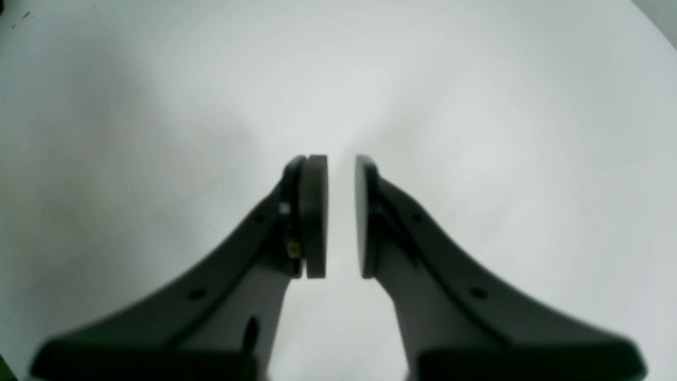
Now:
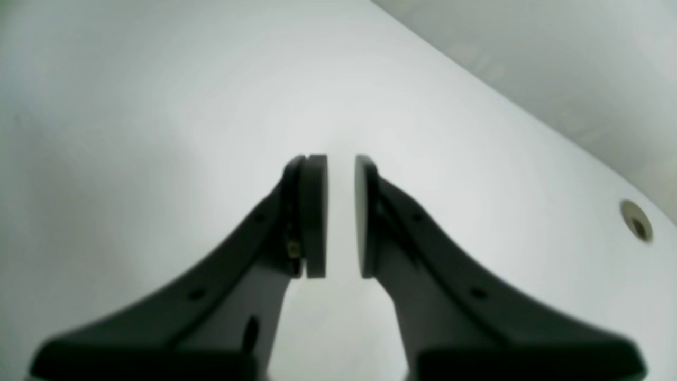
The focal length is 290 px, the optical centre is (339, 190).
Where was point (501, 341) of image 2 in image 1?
on the gripper
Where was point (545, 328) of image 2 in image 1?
on the gripper
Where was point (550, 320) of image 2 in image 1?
on the gripper
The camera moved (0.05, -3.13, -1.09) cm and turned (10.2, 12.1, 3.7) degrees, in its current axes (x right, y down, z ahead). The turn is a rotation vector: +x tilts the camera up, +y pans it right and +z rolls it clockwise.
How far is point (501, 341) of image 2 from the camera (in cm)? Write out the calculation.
In image 1: it moves with the camera, so can't triangulate
Estimated depth ~ 4.7 cm
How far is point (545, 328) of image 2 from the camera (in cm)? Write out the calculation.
In image 1: it moves with the camera, so can't triangulate
Estimated depth ~ 4.9 cm
